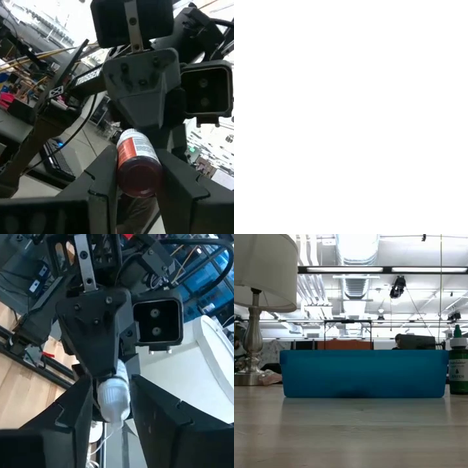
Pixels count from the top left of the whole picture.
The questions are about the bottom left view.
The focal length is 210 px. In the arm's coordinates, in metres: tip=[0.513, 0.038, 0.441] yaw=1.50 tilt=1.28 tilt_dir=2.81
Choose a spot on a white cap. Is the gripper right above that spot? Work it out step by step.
White cap: at (113, 397)
Going straight down, the gripper lands at: (112, 388)
Gap right in the image ≈ 0.001 m
Gap up in the image ≈ -0.004 m
Image right, in the arm's axes = (cos(yaw), sin(yaw)) = (cos(1.50), sin(1.50)) = (0.071, 0.997)
Image up, in the arm's axes = (-sin(yaw), cos(yaw)) = (-0.997, 0.071)
Move = gap right × image right + gap up × image up = 0.001 × (0.071, 0.997) + (-0.004) × (-0.997, 0.071) = (0.004, 0.001) m
Target = tip + move = (0.513, 0.038) + (0.004, 0.001) = (0.517, 0.039) m
Distance to move = √(0.004² + 0.001²) = 0.004 m
Lined up (within 0.02 m)? 0.004 < 0.02, so yes
